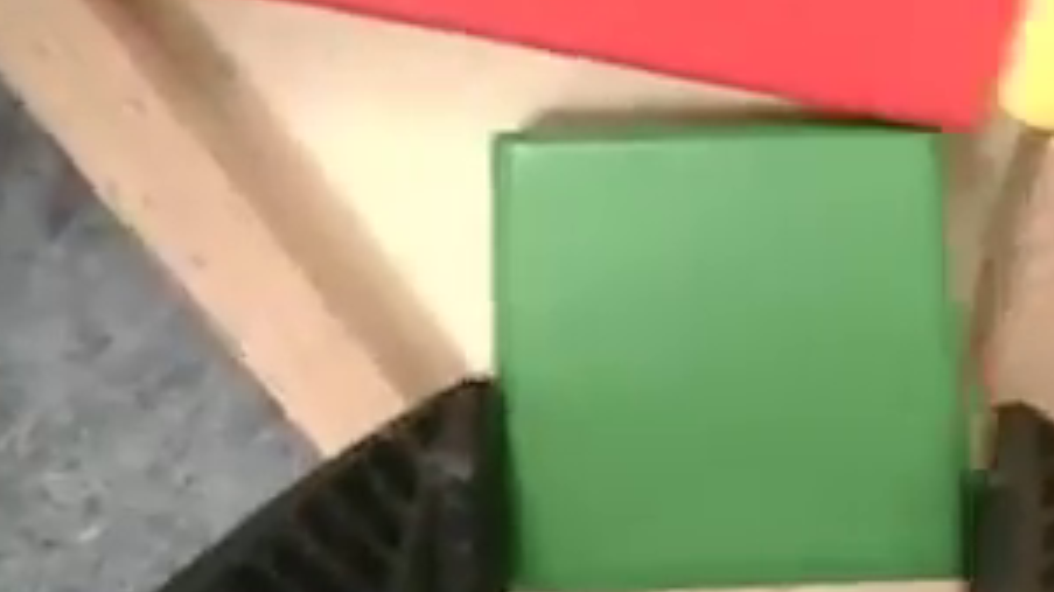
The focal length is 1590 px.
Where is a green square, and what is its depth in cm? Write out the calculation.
Pixel: (723, 296)
Edge pixels: (498, 367), (960, 344)
Size in pixels = sqrt((960 - 498)^2 + (367 - 344)^2) = 463 px
Actual size: about 3.4 cm
Depth = focal length * actual size / size in pixels = 1590 * 3.4 / 463 = 11.7 cm
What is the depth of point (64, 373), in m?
0.139
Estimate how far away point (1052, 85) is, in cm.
12.1
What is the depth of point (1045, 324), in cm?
12.8
